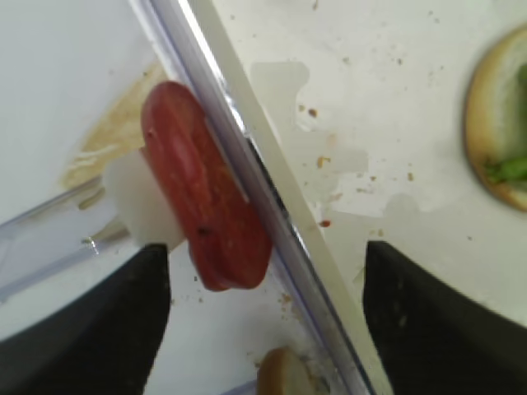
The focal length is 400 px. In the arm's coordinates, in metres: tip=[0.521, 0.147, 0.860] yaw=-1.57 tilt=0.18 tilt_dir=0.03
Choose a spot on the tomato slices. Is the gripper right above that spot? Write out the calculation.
Tomato slices: at (205, 189)
Spot straight below the gripper: (266, 219)
Gap right in the picture ≈ -0.022 m
Gap up in the picture ≈ 0.018 m
Picture right, in the arm's axes = (cos(yaw), sin(yaw)) = (cos(-1.57), sin(-1.57)) = (0.001, -1.000)
Picture up, in the arm's axes = (-sin(yaw), cos(yaw)) = (1.000, 0.001)
Move = gap right * picture right + gap up * picture up = -0.022 * (0.001, -1.000) + 0.018 * (1.000, 0.001) = (0.018, 0.022) m
Goal = tip + move = (0.521, 0.147) + (0.018, 0.022) = (0.539, 0.169) m
Length of the move = sqrt(0.018^2 + 0.022^2) = 0.028 m
Lined up (within 0.02 m)? 0.028 >= 0.02, so no
